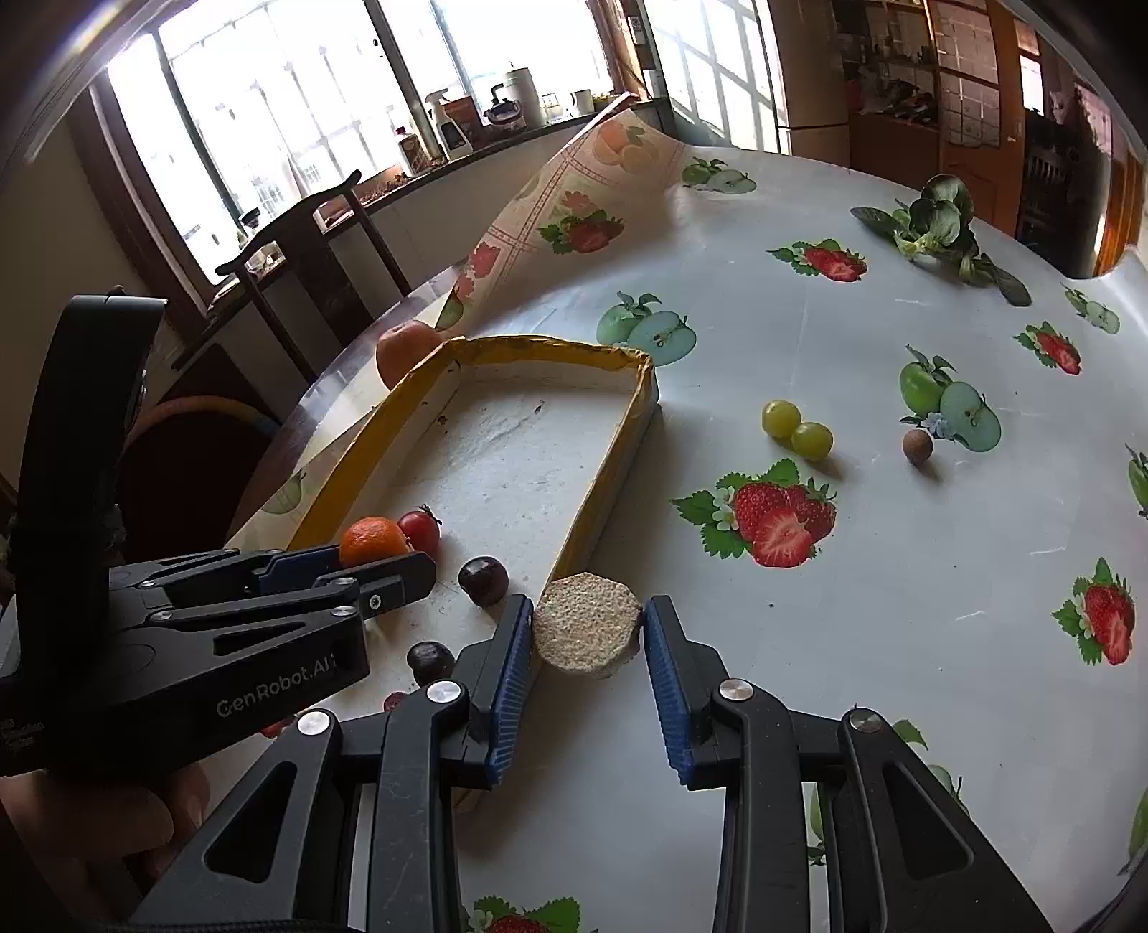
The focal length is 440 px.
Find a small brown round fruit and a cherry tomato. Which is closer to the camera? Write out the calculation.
Small brown round fruit: pixel (484, 581), depth ≈ 23.0 cm
Cherry tomato: pixel (420, 526), depth ≈ 26.1 cm
Compare the depths: 23.0 < 26.1
Closer: small brown round fruit
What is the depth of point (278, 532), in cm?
30.8
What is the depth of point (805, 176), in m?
0.371
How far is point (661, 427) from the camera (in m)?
0.296
